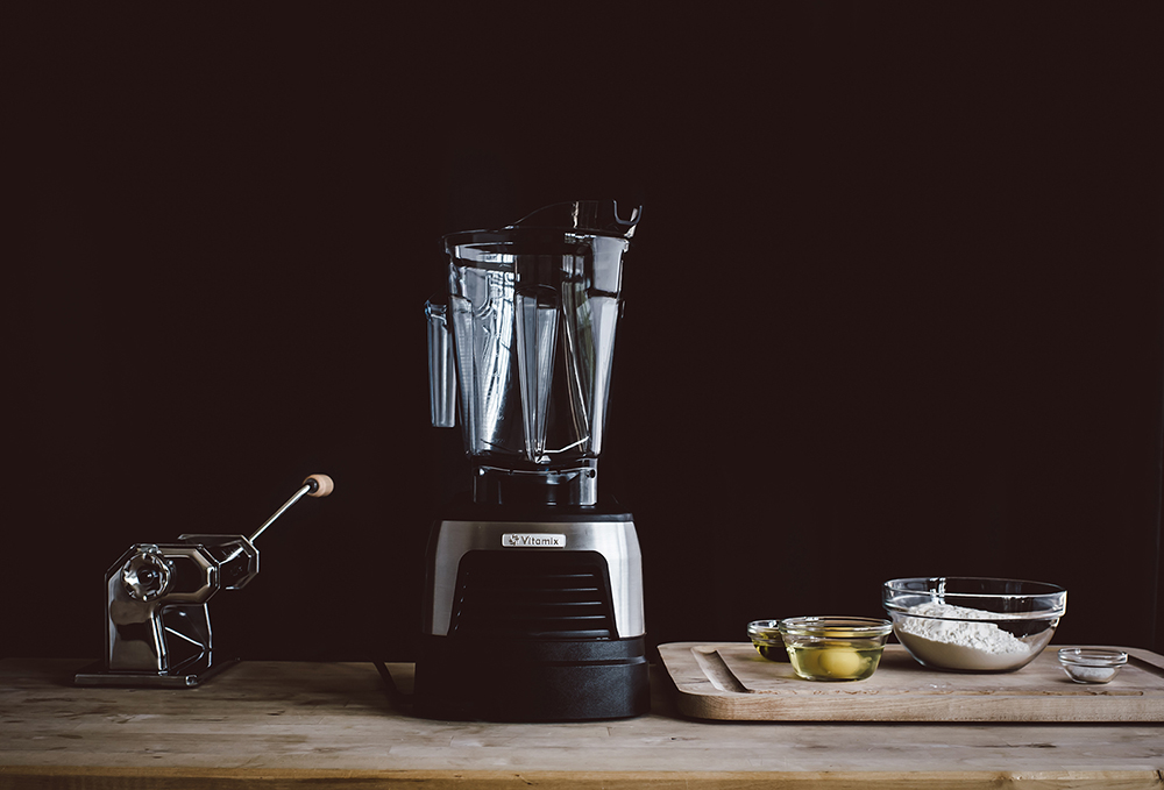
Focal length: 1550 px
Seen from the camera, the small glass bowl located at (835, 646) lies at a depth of 1.30m.
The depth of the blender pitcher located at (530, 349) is 1.34m.
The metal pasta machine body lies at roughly 1.39m from the camera.
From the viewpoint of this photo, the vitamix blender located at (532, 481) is 1.30m away.
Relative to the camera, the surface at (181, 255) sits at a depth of 1.54m.
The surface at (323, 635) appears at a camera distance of 1.53m.
